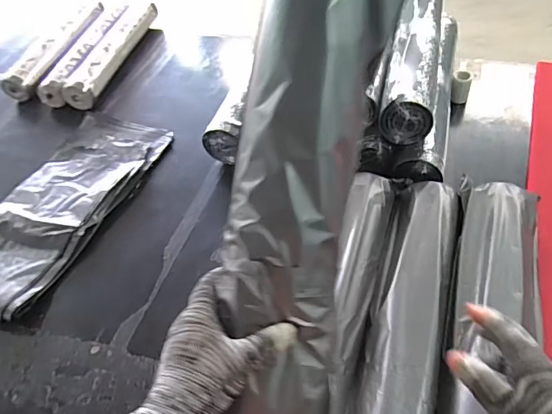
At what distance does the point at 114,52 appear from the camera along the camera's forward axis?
1.22 meters

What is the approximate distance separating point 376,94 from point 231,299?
0.60m

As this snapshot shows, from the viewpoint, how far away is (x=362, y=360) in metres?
0.64

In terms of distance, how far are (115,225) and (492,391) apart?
0.76m

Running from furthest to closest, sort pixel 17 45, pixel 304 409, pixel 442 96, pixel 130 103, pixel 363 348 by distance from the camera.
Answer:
pixel 17 45, pixel 130 103, pixel 442 96, pixel 363 348, pixel 304 409

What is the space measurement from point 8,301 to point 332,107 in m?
0.67

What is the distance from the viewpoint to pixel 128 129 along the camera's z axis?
1.08 meters

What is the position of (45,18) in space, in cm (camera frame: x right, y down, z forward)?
(-99.9, -81.5, 212.7)

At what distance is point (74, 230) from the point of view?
887 mm

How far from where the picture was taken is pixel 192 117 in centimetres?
108.5

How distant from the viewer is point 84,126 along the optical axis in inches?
42.83

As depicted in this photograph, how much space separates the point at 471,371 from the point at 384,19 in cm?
33.9

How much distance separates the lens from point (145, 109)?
1.12 meters

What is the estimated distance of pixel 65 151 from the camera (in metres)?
1.04

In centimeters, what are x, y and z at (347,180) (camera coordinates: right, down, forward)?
(7.0, -2.5, 44.4)

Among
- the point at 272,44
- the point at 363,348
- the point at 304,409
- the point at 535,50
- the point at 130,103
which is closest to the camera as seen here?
the point at 304,409

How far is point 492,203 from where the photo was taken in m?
0.74

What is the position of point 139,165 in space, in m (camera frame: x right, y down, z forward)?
(-0.290, -0.086, 1.006)

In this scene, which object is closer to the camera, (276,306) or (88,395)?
(276,306)

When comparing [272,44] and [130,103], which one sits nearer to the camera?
[272,44]

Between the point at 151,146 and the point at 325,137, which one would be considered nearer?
the point at 325,137

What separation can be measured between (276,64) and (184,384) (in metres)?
0.29

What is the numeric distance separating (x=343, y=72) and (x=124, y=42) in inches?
38.79
